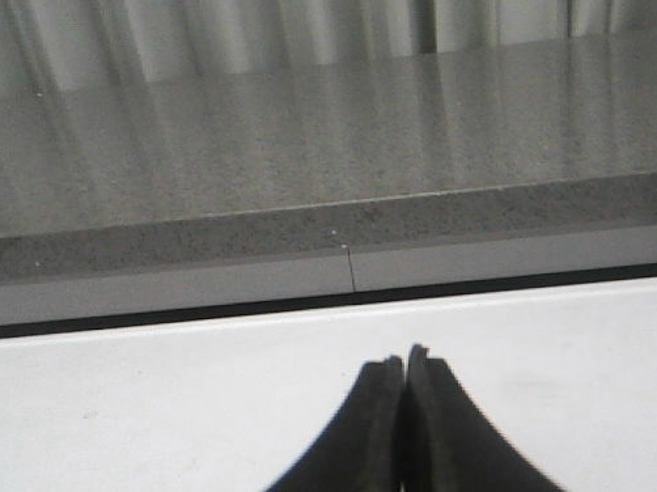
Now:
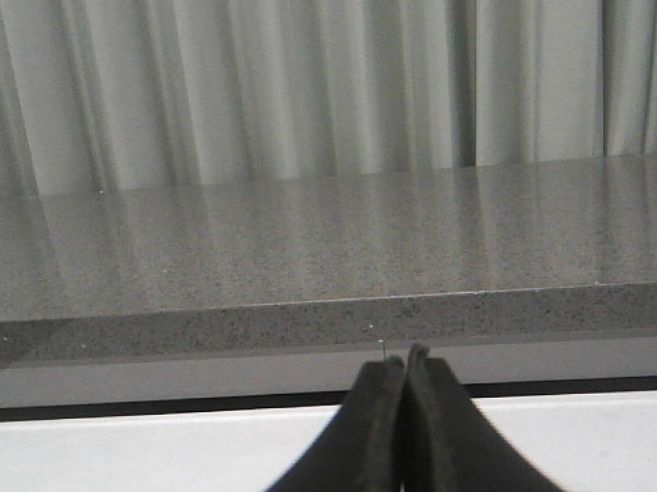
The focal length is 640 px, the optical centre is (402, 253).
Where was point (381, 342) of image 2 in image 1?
[345, 247]
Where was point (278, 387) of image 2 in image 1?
[243, 296]
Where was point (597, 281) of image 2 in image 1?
[559, 177]
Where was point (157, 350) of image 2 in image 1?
[115, 265]
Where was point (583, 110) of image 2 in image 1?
out of view
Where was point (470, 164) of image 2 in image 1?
[430, 50]
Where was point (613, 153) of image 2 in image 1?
[577, 34]
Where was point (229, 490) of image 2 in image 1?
[202, 399]
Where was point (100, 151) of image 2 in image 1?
[31, 49]
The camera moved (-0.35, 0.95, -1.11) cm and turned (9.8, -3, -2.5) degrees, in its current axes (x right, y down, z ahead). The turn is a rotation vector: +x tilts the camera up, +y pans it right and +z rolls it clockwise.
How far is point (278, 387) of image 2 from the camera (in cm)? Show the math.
Match in image 1: (243, 296)
Lens distortion: small
Corrected for the turn = (243, 296) rotated by (-9.8, 3, 2.5) degrees = (270, 401)
Shift in y = 401 - 387 = 14 px
Pixels from centre = 401 - 253 = 148 px
Depth = (focal length · move down - pixels from centre · move ahead) / shift = (640 · 0.95 - 148 · (-1.11)) / 14 = (608 - (-164.28)) / 14 = 772.28 / 14 = 55.2 cm
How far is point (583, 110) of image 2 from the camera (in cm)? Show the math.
Match in image 1: out of view, so can't triangulate
Depth by eye ≈ 112.7 cm
